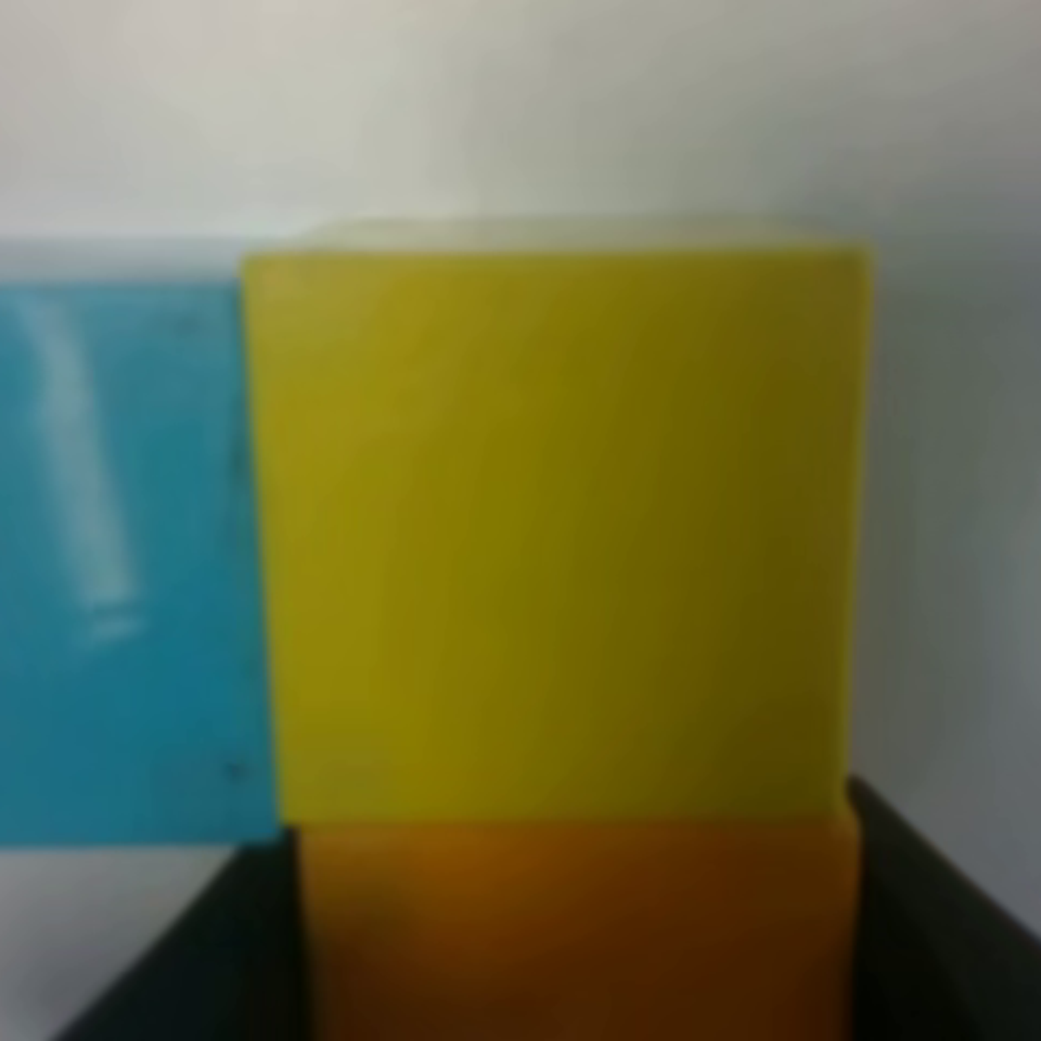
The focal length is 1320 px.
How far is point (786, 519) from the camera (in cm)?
9.3
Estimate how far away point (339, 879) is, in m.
0.101
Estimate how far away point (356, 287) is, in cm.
8.8
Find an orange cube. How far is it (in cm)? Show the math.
Location: (573, 931)
Edge pixels: (306, 922), (853, 922)
Size in pixels = 853 − 306 = 547 px
Real size ≈ 4.2 cm
Distance from the camera = focal length × real size ÷ size in pixels = 1320 × 4.2 ÷ 547 = 10.1 cm
